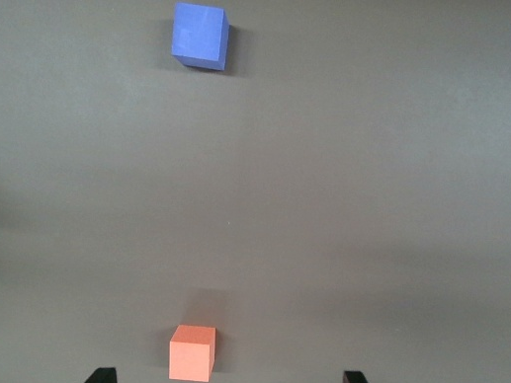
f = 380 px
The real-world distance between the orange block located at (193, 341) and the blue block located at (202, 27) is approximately 43.0 cm.
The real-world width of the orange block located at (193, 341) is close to 6.5 cm.
